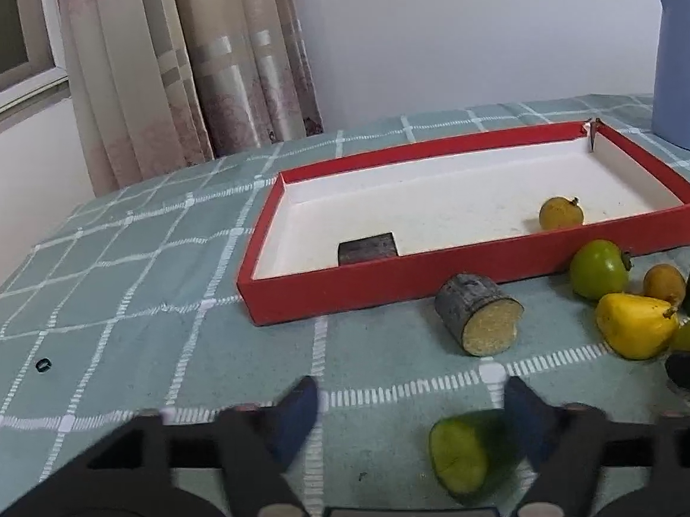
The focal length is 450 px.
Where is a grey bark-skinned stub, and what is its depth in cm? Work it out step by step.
Position in the image: (367, 249)
Endpoints: (337, 255), (395, 243)
Size in the image = √((395 - 337)² + (255 - 243)²) = 59 px
Physical size ≈ 3.4 cm
Distance = focal length × physical size / size in the image = 450 × 3.4 / 59 = 25.9 cm
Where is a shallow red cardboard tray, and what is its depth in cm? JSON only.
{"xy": [392, 280], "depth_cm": 25.7}
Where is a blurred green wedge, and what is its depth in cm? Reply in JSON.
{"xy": [471, 457], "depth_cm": 13.7}
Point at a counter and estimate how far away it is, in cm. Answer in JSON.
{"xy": [137, 264], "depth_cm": 36.7}
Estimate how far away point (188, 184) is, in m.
0.53
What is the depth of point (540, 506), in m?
0.06
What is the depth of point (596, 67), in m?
1.10
